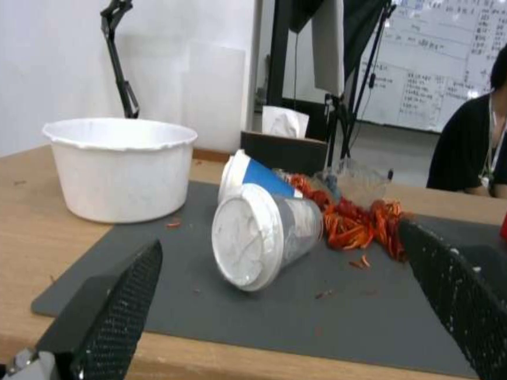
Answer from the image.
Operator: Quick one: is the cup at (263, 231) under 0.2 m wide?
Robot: yes
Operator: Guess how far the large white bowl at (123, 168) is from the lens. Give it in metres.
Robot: 0.383 m
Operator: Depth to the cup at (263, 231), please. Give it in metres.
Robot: 0.281 m
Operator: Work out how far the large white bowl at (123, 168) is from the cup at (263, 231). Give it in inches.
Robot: 8.7 in
